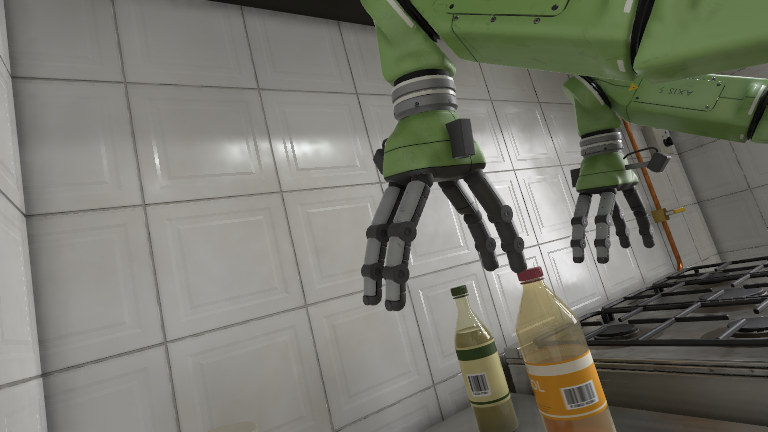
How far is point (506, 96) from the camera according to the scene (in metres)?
1.292

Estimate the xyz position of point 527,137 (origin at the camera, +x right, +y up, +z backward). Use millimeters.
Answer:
(471, 258, -1287)

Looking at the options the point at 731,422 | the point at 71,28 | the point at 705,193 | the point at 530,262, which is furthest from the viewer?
the point at 705,193

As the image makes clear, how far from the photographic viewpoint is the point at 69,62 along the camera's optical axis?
687mm

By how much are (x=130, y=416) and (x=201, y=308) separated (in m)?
0.181

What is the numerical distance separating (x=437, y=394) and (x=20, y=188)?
841 mm

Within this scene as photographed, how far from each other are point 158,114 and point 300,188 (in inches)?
11.67

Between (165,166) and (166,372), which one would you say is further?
(165,166)

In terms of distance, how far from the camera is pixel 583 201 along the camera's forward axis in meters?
0.611

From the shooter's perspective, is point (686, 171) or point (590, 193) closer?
point (590, 193)

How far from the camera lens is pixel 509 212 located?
1.237 ft

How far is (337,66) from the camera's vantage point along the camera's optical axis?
3.213 feet

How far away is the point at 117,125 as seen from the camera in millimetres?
696

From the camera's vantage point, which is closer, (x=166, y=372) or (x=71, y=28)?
(x=166, y=372)

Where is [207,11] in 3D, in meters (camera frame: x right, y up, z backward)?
(-0.380, 0.441, -0.844)

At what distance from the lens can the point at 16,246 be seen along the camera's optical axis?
1.743 ft

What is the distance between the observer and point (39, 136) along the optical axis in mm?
636

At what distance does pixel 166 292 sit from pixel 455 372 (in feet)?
2.059

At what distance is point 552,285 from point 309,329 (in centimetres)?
74.6

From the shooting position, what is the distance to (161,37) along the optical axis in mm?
779

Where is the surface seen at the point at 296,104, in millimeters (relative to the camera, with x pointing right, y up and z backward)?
(-199, 254, -891)

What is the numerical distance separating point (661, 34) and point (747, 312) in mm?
899

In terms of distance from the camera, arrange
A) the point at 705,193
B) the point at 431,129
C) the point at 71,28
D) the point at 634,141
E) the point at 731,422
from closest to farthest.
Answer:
1. the point at 431,129
2. the point at 731,422
3. the point at 71,28
4. the point at 634,141
5. the point at 705,193
